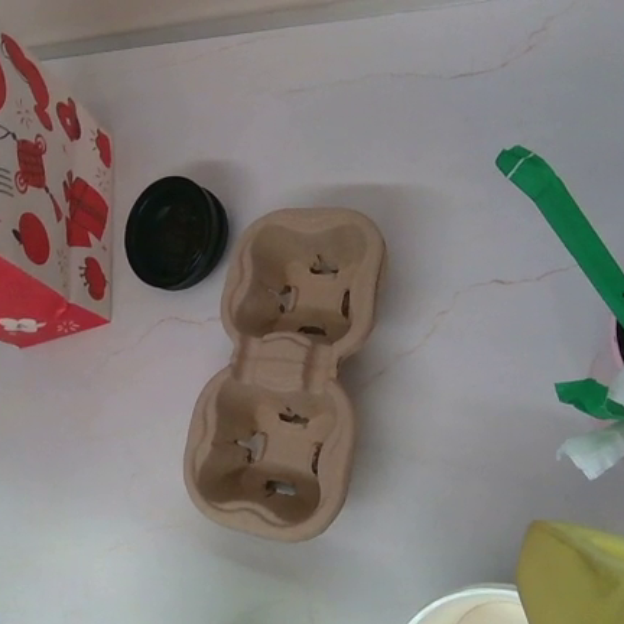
quick check: the cardboard cup carrier left or right of the tool tip
Answer in a sentence.
Relative to the gripper, the cardboard cup carrier is on the right.
How much further along its pointing direction must the tool tip go to reach the level of the cardboard cup carrier (centimetres)? Answer in a sentence.
Counting only the direction the gripper points, the cardboard cup carrier is ahead of the jaw tips by 24.2 centimeters.
